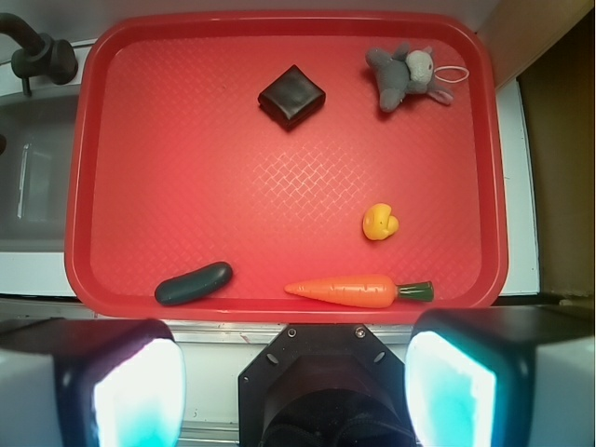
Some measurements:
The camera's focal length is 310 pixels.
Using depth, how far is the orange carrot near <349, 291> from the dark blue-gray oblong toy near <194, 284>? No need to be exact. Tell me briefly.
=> Just about 133 mm.
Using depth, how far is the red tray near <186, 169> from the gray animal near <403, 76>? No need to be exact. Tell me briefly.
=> Just about 225 mm.
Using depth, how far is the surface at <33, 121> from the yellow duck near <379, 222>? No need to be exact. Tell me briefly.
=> Just about 377 mm.
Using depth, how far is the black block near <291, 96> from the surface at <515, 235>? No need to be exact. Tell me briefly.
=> Just about 259 mm.
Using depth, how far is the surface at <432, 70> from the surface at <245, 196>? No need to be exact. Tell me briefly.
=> Just about 216 mm.
